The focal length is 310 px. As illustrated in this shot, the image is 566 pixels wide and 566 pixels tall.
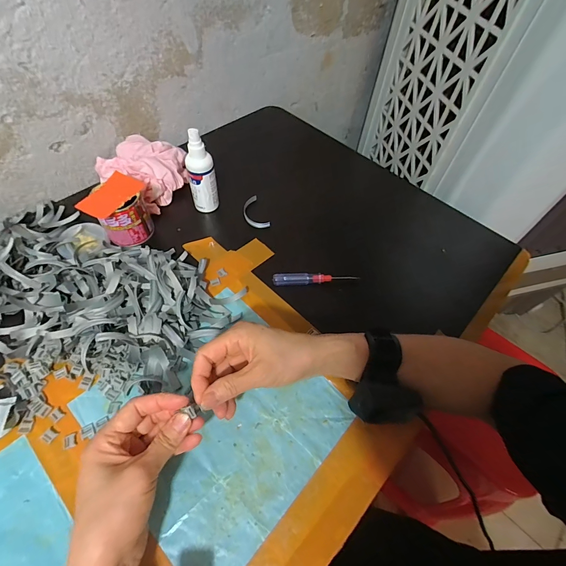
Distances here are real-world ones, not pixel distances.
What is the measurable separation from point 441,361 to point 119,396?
348 millimetres

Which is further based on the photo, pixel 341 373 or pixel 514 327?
pixel 514 327

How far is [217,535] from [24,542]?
0.17m

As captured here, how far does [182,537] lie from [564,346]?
1429 mm

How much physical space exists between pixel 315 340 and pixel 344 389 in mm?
97

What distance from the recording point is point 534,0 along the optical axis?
43.6 centimetres

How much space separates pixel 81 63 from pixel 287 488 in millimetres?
584

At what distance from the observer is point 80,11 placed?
39.3cm

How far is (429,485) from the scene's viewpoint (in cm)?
78.6

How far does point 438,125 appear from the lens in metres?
0.66

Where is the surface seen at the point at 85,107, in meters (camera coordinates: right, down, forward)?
(-0.290, -0.257, 0.460)

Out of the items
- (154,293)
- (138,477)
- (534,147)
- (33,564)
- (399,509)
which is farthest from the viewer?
(399,509)

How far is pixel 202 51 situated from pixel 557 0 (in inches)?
20.09

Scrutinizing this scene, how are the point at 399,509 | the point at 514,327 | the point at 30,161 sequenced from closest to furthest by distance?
the point at 30,161
the point at 399,509
the point at 514,327

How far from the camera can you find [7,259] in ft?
1.32

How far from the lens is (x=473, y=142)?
0.59 meters

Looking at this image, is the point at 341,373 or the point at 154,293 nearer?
the point at 341,373

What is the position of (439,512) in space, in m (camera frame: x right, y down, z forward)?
(0.385, 0.566, 0.773)

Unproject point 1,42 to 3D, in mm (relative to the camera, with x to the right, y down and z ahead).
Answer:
(-324, -277, 361)

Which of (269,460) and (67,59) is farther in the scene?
(67,59)

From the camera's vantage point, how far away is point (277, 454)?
0.33 meters

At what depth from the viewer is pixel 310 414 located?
1.154ft

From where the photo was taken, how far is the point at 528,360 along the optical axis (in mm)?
705
